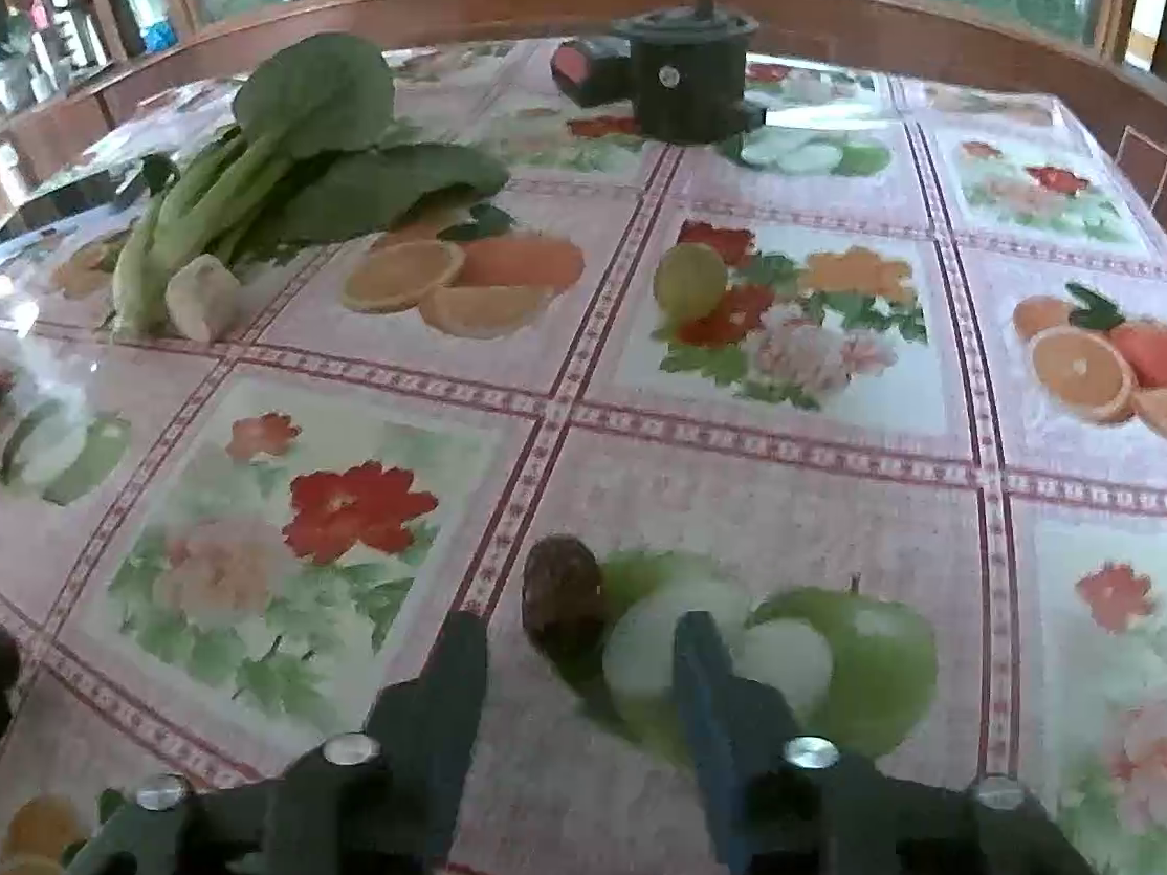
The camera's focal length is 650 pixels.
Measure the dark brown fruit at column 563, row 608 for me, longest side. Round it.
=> 3 centimetres.
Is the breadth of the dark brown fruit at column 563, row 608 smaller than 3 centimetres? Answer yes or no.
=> Yes.
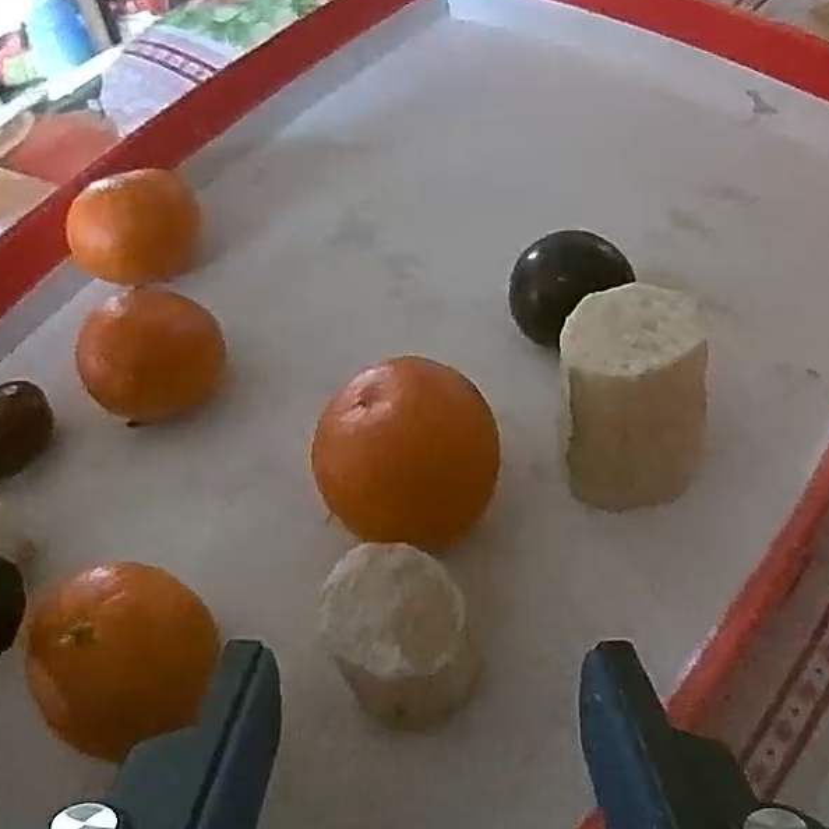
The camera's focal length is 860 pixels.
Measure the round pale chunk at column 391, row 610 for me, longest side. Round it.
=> 3 centimetres.
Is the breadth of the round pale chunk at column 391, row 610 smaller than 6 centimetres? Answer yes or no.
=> Yes.
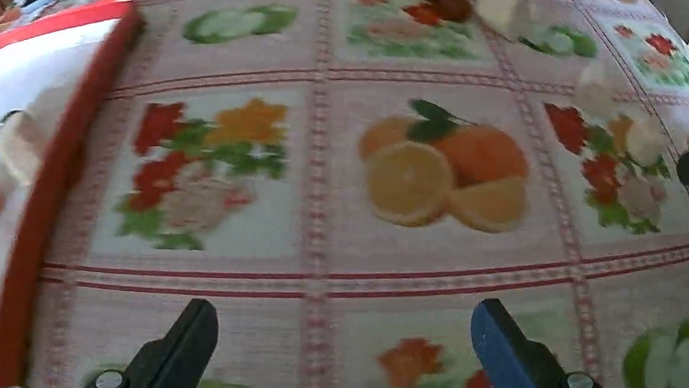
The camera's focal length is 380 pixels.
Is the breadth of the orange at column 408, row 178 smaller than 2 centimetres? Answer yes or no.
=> No.
